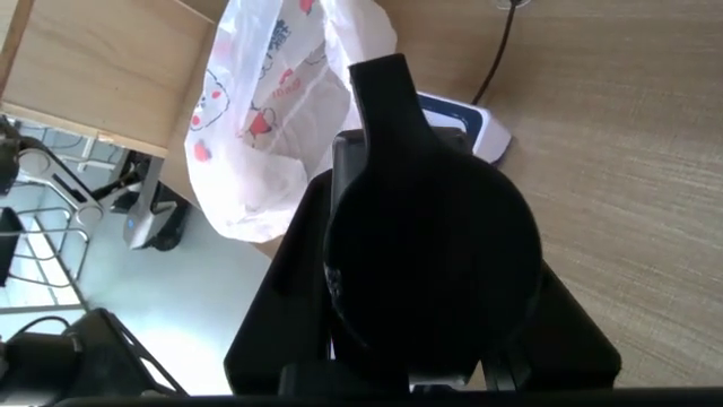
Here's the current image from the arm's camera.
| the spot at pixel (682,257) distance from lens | 268 millimeters |
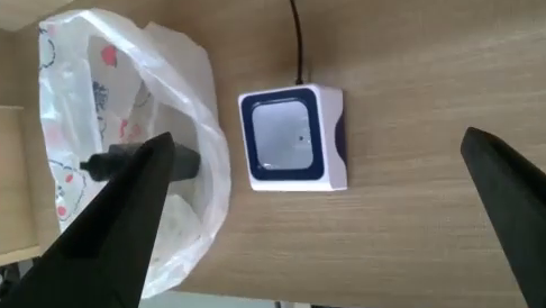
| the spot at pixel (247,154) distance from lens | 393 millimeters |
